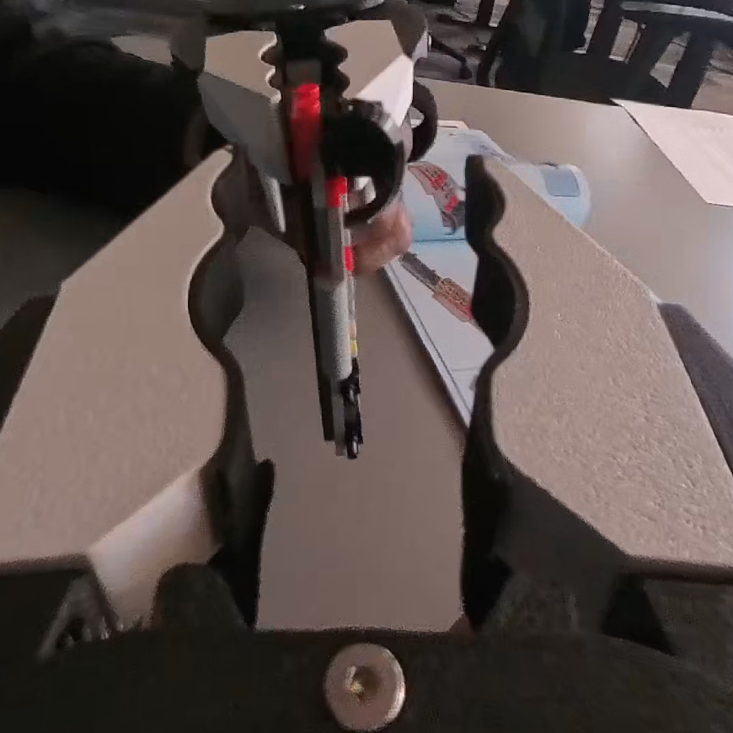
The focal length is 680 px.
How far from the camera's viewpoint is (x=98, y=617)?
0.231ft

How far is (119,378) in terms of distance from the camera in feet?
0.270

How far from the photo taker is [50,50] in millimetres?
340

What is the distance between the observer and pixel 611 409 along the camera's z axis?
8.1 cm

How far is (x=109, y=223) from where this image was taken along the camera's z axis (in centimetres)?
35.1

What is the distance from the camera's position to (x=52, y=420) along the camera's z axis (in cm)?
7.8

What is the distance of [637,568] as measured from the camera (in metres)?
0.069

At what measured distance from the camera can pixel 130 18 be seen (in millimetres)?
2130

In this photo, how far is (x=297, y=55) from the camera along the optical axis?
0.239 m
